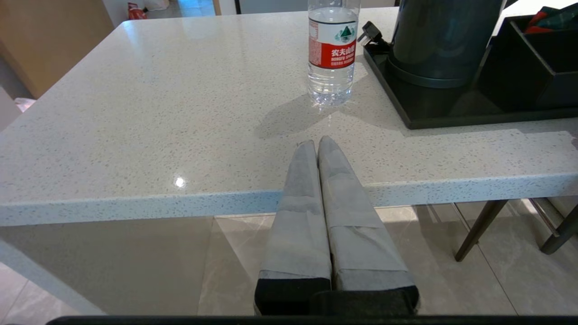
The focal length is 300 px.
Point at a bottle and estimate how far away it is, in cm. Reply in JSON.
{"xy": [334, 14], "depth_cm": 34.7}
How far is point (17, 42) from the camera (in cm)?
174.9
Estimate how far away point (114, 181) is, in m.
0.348
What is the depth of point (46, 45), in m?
1.967
